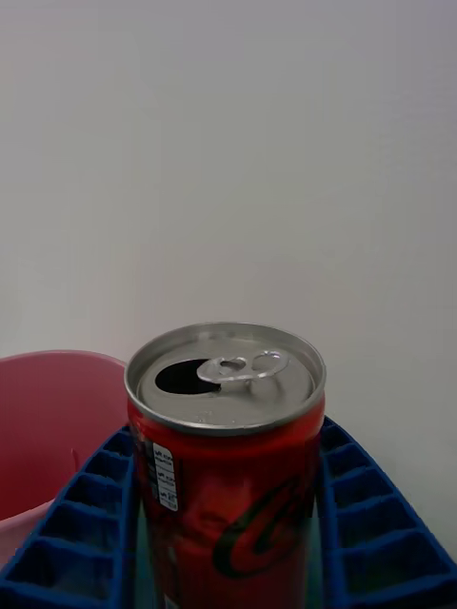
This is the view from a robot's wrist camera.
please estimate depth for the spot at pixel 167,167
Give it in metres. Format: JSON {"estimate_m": 0.321}
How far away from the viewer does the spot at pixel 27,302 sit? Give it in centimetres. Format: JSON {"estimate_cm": 55.6}
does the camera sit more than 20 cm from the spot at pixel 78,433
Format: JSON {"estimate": true}
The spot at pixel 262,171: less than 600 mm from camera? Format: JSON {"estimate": true}
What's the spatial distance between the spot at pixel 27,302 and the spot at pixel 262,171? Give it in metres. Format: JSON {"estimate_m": 0.440}
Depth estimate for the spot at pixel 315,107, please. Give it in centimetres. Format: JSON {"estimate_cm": 23.5}
